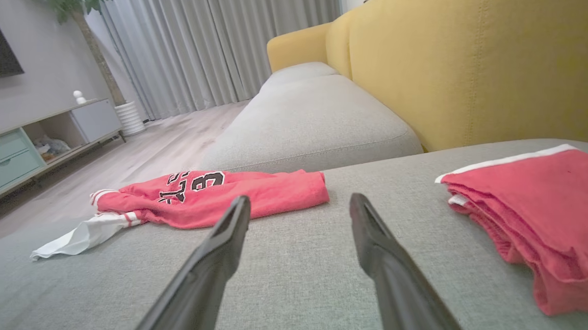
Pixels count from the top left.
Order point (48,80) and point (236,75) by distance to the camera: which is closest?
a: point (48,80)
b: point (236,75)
a
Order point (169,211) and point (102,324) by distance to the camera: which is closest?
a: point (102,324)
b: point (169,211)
a
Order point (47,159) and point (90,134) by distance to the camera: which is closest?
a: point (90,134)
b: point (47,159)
b
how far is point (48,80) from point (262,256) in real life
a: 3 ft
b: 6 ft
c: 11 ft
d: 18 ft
c
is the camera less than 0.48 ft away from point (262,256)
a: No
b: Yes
a
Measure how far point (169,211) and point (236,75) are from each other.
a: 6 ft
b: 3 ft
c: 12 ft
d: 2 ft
c
